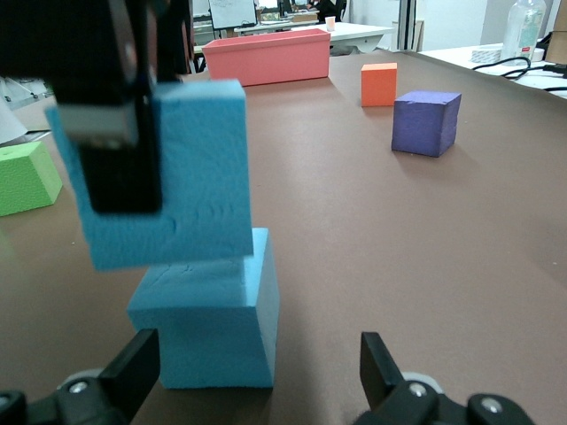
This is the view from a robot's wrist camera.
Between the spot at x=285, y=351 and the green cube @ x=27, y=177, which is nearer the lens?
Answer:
spot at x=285, y=351
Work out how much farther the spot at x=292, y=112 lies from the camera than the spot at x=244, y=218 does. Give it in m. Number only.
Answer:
0.504
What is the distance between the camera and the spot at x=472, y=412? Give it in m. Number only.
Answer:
0.094
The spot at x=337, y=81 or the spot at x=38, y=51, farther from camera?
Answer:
spot at x=337, y=81
